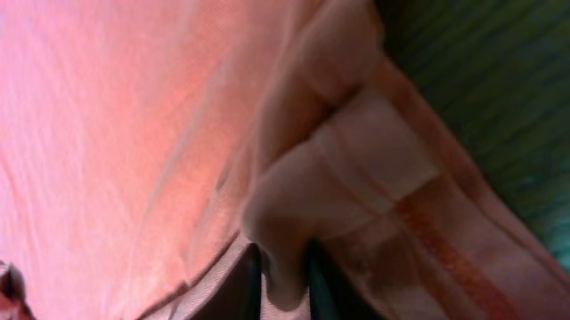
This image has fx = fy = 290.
the surface at x=109, y=204 vs the surface at x=492, y=294, which is further away
surface at x=109, y=204

How much extra depth does the surface at x=40, y=78 have over the surface at x=233, y=137, in inches? Leave out the unit.
2.7

Where along the depth axis is the surface at x=289, y=141, counting from the camera, in inches? Leave out the unit.
3.8

Say the depth of the surface at x=514, y=169. I need it in inches. Leave out the unit.
2.7

Is the separation between the surface at x=159, y=266 and the camera under 3 inches?
no

